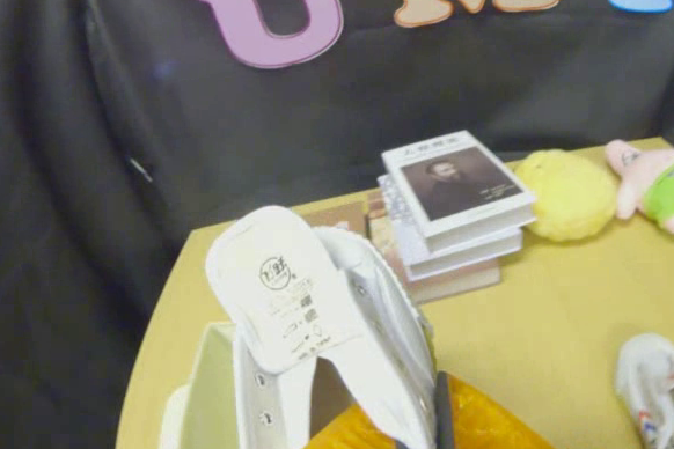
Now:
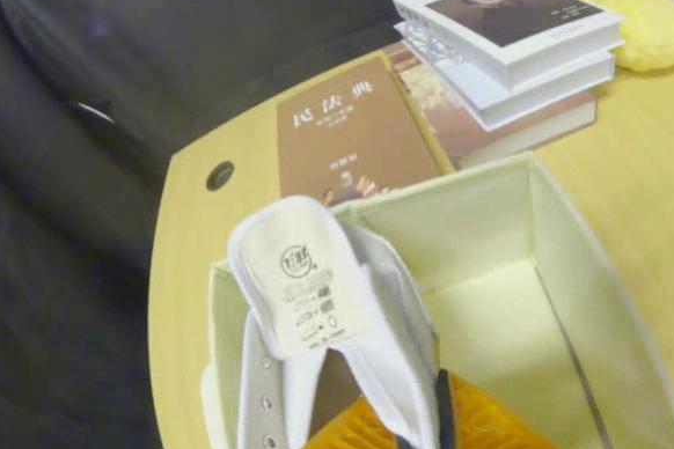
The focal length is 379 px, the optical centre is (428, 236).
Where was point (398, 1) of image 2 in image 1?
[385, 157]
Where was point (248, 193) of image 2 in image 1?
hidden
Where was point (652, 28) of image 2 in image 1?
[566, 206]
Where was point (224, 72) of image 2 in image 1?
[249, 173]
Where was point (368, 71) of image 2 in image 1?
[350, 212]
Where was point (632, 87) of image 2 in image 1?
[545, 254]
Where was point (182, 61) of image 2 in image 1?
[218, 154]
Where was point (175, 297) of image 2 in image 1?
[164, 341]
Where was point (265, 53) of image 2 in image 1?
[285, 168]
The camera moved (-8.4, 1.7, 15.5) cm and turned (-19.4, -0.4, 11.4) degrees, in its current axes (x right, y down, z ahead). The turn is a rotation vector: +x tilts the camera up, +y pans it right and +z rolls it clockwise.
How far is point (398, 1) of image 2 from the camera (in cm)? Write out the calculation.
In image 1: (385, 157)
Lens distortion: too large to triangulate
Depth by eye ≈ 43.8 cm
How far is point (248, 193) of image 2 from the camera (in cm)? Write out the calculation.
In image 1: hidden, so can't triangulate
Depth by eye ≈ 46.0 cm
